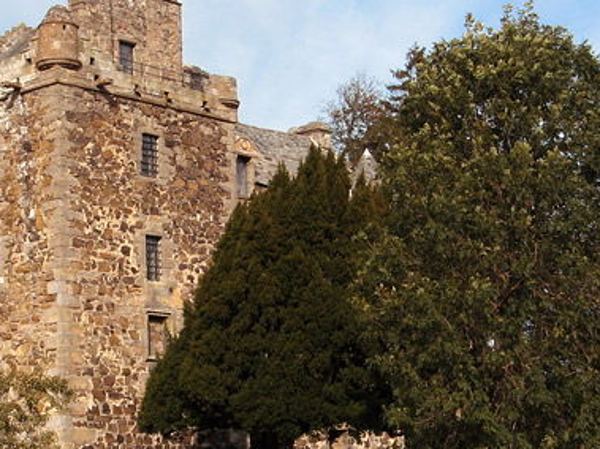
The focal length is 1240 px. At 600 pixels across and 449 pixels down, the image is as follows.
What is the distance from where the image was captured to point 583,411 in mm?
22901

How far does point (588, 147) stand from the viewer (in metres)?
24.5

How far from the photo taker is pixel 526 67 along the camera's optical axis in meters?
25.1

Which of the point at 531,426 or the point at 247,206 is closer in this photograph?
the point at 531,426

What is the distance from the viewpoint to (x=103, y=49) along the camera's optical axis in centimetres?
3306

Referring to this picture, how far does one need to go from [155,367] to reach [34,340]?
3.40 metres

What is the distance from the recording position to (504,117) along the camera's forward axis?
2497 centimetres

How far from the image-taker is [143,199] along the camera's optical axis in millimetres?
33295

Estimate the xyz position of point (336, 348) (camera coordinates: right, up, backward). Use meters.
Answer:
(0.82, -2.80, -27.93)

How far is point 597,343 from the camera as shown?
2361cm

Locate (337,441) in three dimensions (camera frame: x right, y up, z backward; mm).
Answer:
(1191, -6825, -38755)

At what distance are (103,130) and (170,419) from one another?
8106mm

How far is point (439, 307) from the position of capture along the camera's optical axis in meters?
23.6

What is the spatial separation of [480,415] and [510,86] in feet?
22.5

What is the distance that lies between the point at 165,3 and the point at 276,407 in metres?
12.8

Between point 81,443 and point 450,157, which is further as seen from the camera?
point 81,443

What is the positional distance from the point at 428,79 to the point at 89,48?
10.9 metres

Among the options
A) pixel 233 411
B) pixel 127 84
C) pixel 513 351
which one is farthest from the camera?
pixel 127 84

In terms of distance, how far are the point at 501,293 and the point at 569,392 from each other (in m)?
2.41

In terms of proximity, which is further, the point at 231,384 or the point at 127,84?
the point at 127,84

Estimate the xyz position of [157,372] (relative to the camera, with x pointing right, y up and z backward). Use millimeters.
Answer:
(-3449, -3583, -30005)

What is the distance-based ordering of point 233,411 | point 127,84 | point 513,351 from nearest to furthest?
1. point 513,351
2. point 233,411
3. point 127,84

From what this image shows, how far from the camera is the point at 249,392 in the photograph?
91.6 feet
